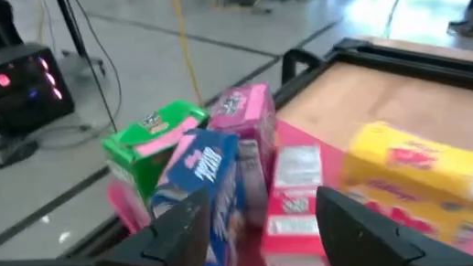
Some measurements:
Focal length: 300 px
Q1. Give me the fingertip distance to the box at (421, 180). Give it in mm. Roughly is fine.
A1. 117 mm

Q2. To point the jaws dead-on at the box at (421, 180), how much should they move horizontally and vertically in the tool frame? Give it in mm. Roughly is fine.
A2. right: 99 mm, down: 22 mm

